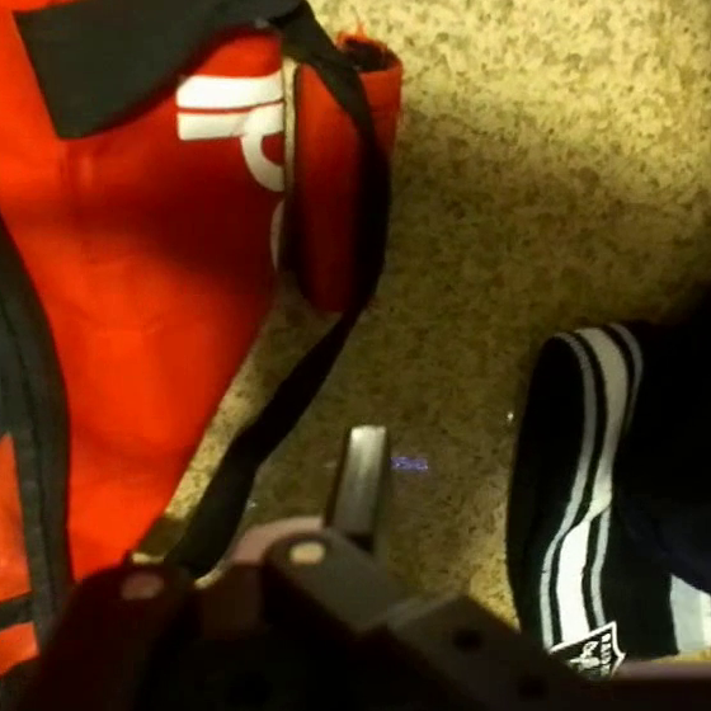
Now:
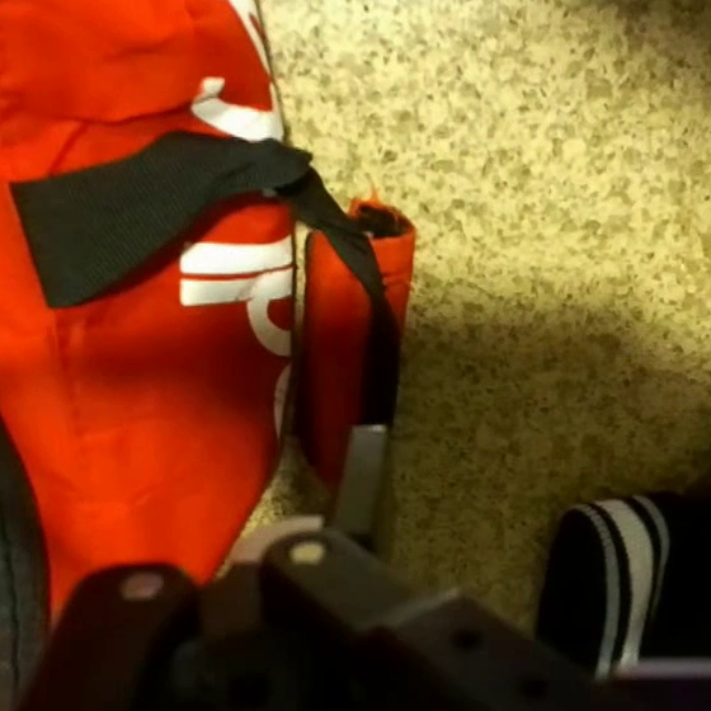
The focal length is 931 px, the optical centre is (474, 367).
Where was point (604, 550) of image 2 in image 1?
[583, 374]
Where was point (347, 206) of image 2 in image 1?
[335, 39]
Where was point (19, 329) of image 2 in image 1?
[30, 160]
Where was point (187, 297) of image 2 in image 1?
[184, 131]
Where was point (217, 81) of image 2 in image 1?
out of view
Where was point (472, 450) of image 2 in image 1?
[458, 282]
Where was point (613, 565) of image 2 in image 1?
[591, 387]
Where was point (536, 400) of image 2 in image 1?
[518, 234]
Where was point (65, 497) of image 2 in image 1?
[81, 325]
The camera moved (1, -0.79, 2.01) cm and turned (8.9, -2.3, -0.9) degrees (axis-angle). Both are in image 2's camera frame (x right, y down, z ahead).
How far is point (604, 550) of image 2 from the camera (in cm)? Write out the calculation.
Match in image 1: (583, 374)
Lens distortion: small
With the camera's turn undone = (583, 374) rotated by (-8.9, 2.3, 0.9) degrees = (622, 522)
Parallax in y = 522 − 550 = -28 px
Pixels from centre = 522 − 367 = 155 px
Depth = (focal length × move down − pixels from centre × move ahead) / parallax = (931 × (-0.79) − 155 × 2.01) / (-28) = (-735.49 − 311.55) / (-28) = -1047.04 / (-28) = 37.4 cm
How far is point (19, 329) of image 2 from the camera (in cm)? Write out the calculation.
Match in image 1: (30, 160)
Lens distortion: small
With the camera's turn undone = (30, 160) rotated by (-8.9, 2.3, 0.9) degrees = (86, 304)
Parallax in x = 86 − 19 = 67 px
Pixels from centre = 86 − 474 = -388 px
Depth = (focal length × move right − pixels from centre × move ahead) / parallax = (931 × 1 − (-388) × 2.01) / 67 = (931 − (-779.88)) / 67 = 1710.88 / 67 = 25.5 cm
